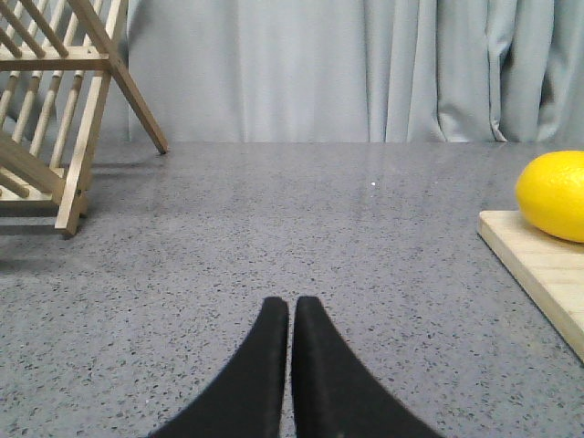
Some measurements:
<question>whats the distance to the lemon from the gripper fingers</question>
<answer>10.6 inches</answer>
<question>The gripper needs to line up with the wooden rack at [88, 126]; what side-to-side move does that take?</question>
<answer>7.3 inches left</answer>
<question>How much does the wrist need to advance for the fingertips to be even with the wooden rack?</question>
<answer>12.8 inches</answer>
